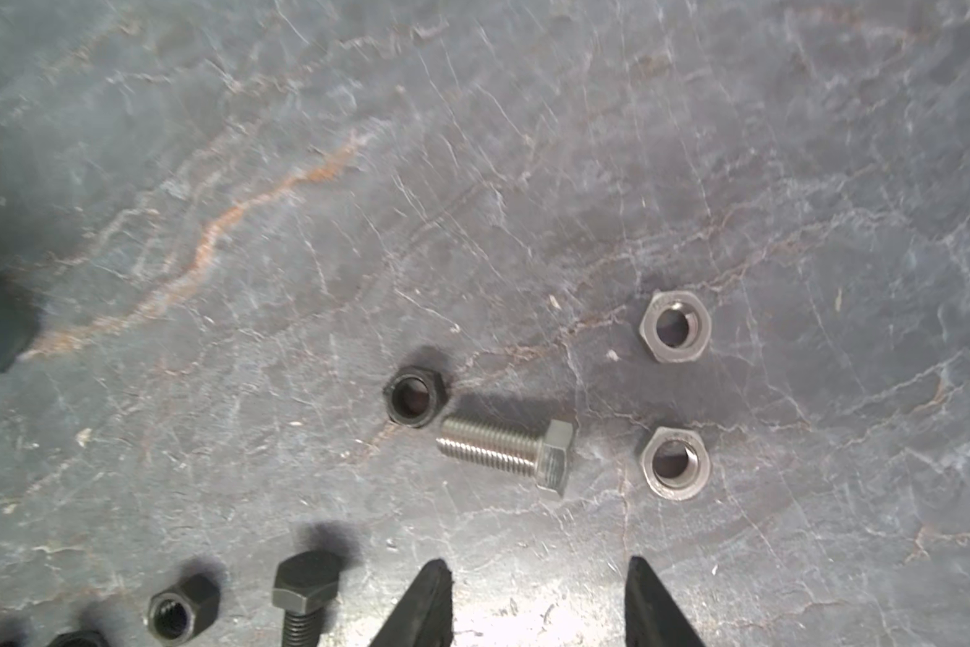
<question>If the silver screw at column 476, row 441 is nudged a bit to the left in the camera view, does the horizontal gap between it and the hex nut at column 678, row 325 shrink?</question>
<answer>no</answer>
<question>For the black screw at column 307, row 573 to have a smaller x coordinate than the hex nut at column 678, row 325, which way must the x-axis increase across the image: right or left?</question>
<answer>right</answer>
<question>Which sideways error, left or right from the camera's view, does the gripper have when the black nut at column 414, row 392 is the reference?</question>
<answer>right</answer>
<question>Rotate the picture so its right edge becomes the top. Is the black screw at column 307, row 573 now above or below the silver screw at column 476, row 441?</question>
<answer>below</answer>
<question>If the photo is revealed on screen with an upward wipe, which of the hex nut at column 678, row 325 or the silver screw at column 476, row 441 shows up first?</question>
<answer>the silver screw</answer>
